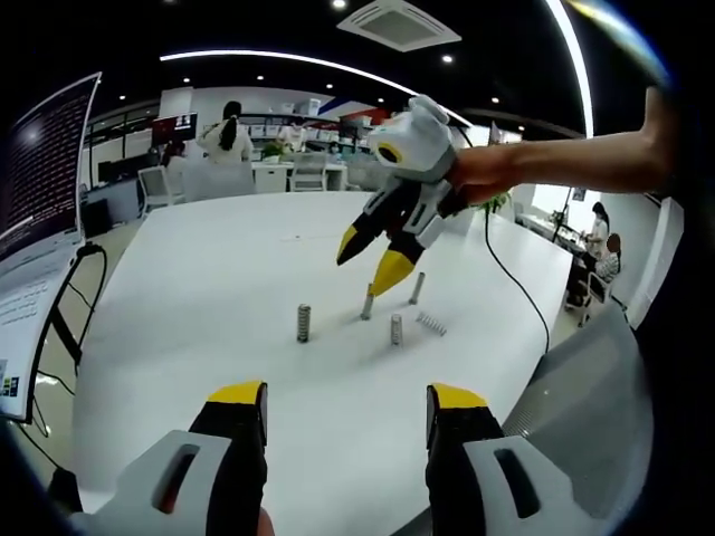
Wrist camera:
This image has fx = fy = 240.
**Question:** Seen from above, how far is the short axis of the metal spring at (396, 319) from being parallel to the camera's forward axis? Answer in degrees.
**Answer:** 85°

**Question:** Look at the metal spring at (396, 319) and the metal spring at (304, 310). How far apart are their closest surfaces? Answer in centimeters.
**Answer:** 11.5 cm

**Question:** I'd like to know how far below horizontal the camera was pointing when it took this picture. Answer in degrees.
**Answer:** 27°

